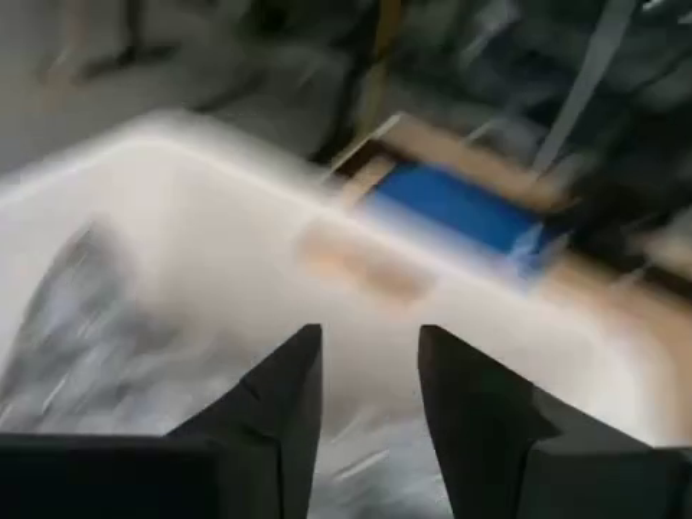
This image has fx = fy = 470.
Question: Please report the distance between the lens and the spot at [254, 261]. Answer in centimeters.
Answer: 32.3 cm

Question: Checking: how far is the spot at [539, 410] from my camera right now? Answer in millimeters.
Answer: 67 mm

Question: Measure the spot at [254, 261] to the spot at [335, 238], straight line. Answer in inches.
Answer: 2.5 in

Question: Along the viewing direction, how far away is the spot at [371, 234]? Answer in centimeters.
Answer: 28.9 cm

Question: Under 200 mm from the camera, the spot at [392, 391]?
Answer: No

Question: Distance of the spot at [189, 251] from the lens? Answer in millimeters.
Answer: 328 mm

